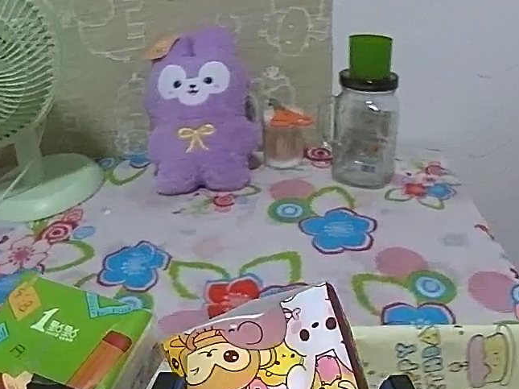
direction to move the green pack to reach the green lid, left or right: right
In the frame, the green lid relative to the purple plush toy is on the right.
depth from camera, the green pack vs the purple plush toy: closer
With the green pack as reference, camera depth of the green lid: farther.
